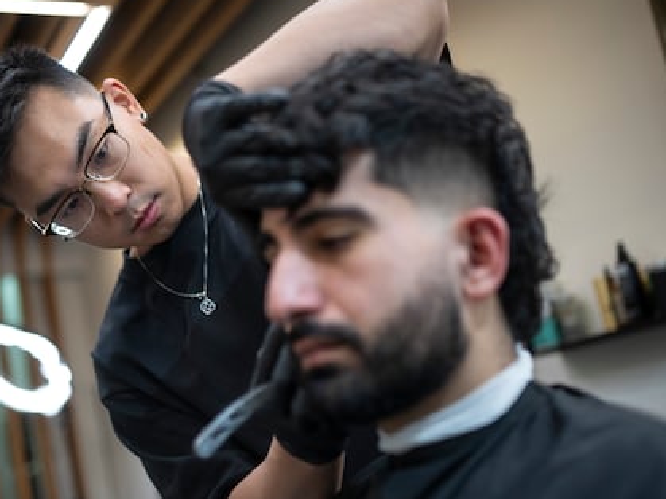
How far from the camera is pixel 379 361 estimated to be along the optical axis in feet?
2.95

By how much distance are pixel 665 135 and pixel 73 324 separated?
539 centimetres

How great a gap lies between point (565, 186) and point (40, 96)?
250 cm

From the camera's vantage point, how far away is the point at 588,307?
357 centimetres

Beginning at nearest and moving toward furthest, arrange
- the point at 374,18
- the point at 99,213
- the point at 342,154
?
the point at 342,154
the point at 374,18
the point at 99,213

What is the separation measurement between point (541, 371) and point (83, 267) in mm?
4665

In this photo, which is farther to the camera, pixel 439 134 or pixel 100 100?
pixel 100 100

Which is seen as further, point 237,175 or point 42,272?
point 42,272

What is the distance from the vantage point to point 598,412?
939mm

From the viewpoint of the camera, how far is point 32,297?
7260 mm

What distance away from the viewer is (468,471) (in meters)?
0.97

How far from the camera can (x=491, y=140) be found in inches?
41.8

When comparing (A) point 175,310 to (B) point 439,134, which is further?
(A) point 175,310

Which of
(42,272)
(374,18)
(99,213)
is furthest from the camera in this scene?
(42,272)

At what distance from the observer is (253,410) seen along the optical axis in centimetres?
104

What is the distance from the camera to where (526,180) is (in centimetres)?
111

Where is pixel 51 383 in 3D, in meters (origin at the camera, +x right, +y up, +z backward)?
(-0.51, -0.24, -1.60)

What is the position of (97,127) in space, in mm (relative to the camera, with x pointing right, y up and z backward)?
(-397, 205, -1504)

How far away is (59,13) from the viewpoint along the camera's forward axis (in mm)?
3892

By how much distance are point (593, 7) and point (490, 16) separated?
40cm

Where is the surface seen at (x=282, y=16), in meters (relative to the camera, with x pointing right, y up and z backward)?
(-0.14, 0.65, -2.54)

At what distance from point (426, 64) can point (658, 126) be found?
2.40 m

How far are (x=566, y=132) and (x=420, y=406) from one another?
8.97 ft
